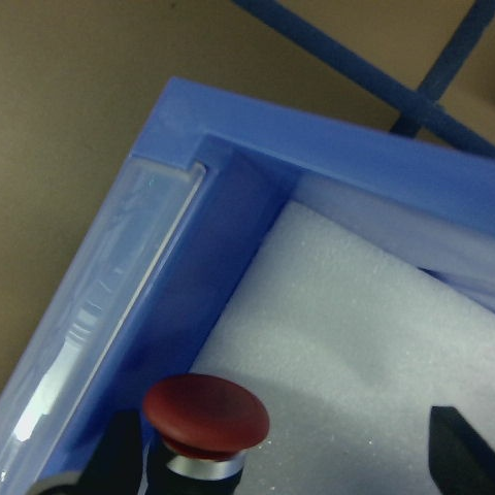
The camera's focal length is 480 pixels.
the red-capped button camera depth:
0.133 metres
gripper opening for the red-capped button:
0.037 metres
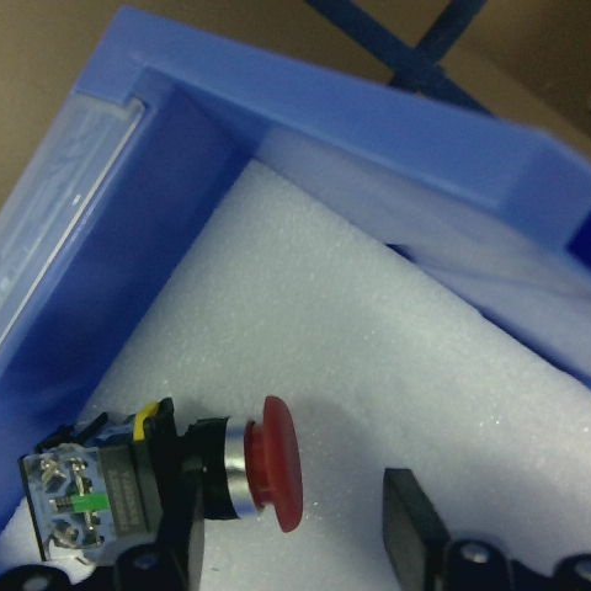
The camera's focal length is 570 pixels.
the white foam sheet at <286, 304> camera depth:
0.186 metres
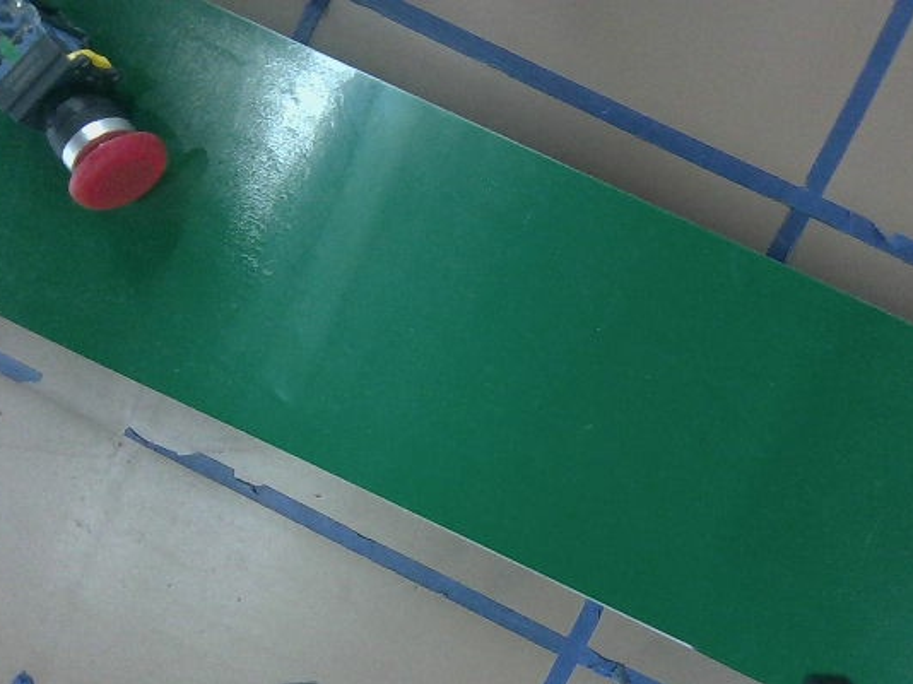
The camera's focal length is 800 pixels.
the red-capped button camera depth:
0.298 metres
